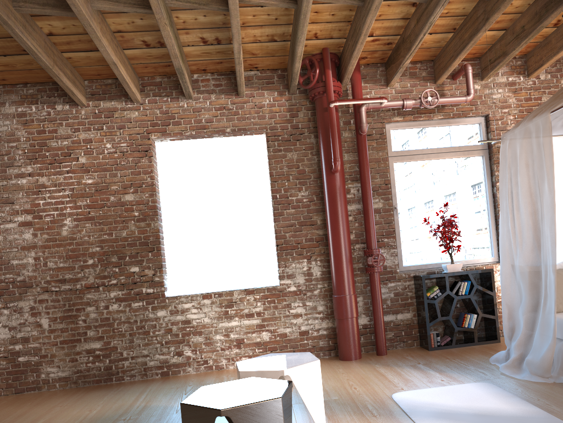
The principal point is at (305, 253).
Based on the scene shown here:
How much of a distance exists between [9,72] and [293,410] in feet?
14.8

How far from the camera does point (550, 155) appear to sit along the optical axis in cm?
377

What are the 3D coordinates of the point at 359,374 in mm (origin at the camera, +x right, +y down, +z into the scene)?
(529, 1166, 4691)

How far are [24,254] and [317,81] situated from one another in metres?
3.73

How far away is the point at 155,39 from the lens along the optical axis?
15.4 ft

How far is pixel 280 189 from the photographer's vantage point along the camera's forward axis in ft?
18.4

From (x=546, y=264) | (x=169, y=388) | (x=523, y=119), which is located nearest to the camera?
(x=546, y=264)

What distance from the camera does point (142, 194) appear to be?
5.45m

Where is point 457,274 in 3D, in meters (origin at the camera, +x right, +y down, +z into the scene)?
(1.71, 0.23, 5.48)

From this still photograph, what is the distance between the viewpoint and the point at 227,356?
216 inches

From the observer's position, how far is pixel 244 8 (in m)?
4.34

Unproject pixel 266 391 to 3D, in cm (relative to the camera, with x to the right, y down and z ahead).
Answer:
(-20, 72, 253)

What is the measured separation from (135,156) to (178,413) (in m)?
2.94

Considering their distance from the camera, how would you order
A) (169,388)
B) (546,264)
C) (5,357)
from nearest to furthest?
(546,264) < (169,388) < (5,357)

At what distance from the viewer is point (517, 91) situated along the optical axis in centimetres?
591

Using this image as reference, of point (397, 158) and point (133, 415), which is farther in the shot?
point (397, 158)

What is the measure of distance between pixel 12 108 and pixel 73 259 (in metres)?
1.78

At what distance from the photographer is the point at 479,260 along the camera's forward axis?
589 centimetres

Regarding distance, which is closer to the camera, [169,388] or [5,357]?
[169,388]

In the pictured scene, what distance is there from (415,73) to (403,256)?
2189 mm

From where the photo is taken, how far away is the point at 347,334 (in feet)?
17.5

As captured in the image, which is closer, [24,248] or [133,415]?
[133,415]

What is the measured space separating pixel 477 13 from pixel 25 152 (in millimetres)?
4911
